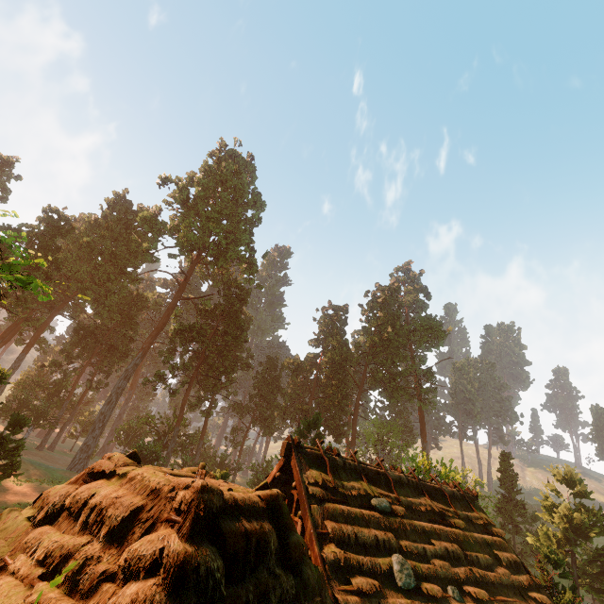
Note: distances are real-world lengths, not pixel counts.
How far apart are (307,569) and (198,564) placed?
329cm

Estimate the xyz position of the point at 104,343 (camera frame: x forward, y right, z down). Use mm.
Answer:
(47281, -30954, 6427)

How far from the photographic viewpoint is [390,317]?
58031 millimetres

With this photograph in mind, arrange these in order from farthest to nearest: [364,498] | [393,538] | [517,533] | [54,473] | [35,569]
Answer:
1. [517,533]
2. [54,473]
3. [364,498]
4. [393,538]
5. [35,569]

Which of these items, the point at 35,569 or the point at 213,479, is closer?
the point at 35,569

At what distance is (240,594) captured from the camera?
4.84 m

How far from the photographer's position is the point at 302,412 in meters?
52.1

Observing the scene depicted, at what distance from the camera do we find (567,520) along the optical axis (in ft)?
96.1

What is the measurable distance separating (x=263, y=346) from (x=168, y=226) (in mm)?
43558

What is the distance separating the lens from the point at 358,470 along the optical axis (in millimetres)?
13242

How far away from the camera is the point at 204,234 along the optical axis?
42.8m

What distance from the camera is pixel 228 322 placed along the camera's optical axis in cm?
4388

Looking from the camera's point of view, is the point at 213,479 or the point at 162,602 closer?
the point at 162,602

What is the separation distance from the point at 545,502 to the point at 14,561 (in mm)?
43636

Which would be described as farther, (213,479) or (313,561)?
(313,561)

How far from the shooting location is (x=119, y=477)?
20.4 ft

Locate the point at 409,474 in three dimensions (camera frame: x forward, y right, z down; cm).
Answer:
(1570, 557, 896)

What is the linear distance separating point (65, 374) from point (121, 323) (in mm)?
9389

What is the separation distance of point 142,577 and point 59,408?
51.2m

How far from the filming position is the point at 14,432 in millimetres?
21250

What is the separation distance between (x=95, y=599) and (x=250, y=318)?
5310 centimetres

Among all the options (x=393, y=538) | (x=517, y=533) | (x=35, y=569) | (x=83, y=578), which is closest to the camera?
(x=83, y=578)

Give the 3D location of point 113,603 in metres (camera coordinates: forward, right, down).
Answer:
(4.00, -2.50, 4.00)
